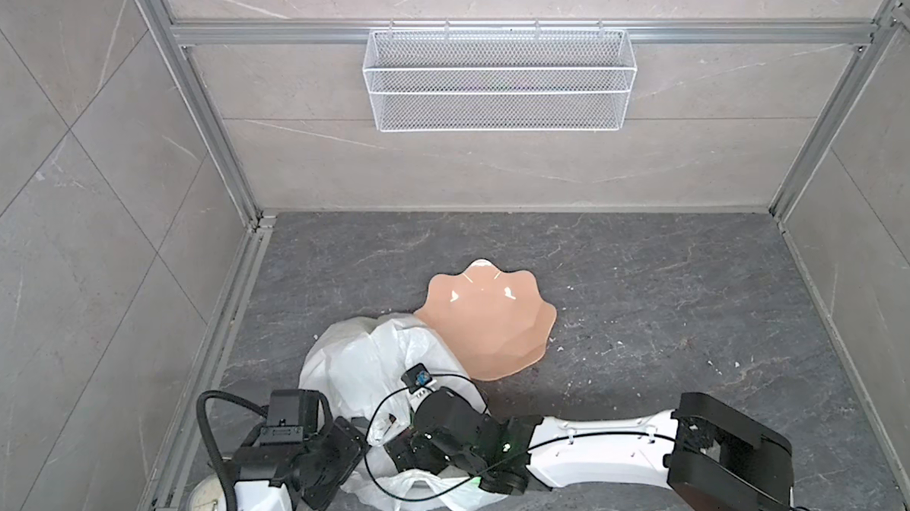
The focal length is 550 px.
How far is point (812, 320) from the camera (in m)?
1.067
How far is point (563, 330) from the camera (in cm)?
103.5
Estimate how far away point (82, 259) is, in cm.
75.1
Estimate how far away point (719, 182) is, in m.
1.210
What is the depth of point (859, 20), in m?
0.937
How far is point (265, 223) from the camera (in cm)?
124.5
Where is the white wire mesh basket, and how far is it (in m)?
(570, 86), 0.897 m
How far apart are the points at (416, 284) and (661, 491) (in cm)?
57.0
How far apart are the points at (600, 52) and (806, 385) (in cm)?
68.0
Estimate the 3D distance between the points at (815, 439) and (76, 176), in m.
1.173
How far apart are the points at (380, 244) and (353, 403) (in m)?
0.440
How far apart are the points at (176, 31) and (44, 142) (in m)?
0.321
